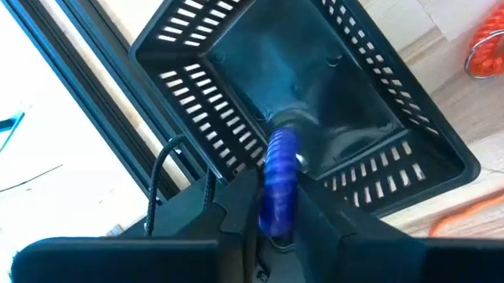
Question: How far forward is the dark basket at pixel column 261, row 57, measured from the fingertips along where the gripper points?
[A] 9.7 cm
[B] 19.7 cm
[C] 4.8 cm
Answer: [A]

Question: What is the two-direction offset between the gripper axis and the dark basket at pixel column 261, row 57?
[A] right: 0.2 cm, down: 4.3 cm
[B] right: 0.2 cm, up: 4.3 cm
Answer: [B]

